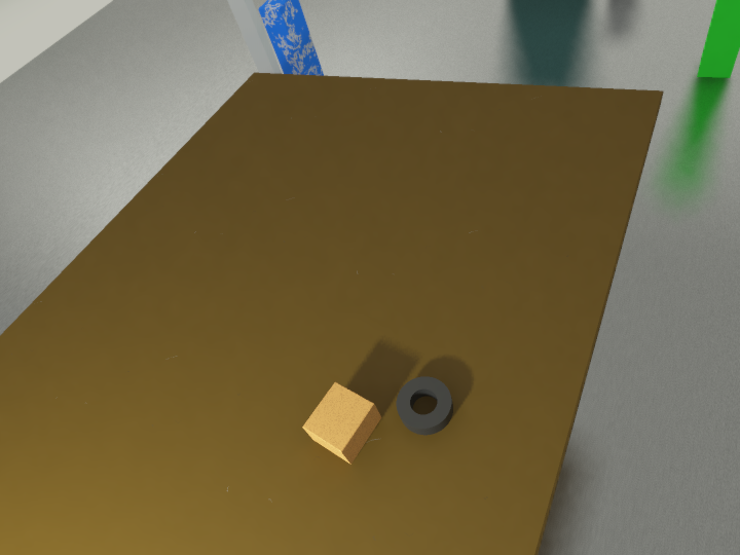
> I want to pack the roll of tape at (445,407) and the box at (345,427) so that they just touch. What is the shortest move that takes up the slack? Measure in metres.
0.02 metres
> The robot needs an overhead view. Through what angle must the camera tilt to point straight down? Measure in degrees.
41 degrees
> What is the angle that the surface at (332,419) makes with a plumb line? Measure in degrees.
90 degrees
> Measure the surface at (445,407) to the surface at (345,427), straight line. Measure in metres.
0.12 metres
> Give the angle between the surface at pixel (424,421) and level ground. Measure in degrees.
0 degrees
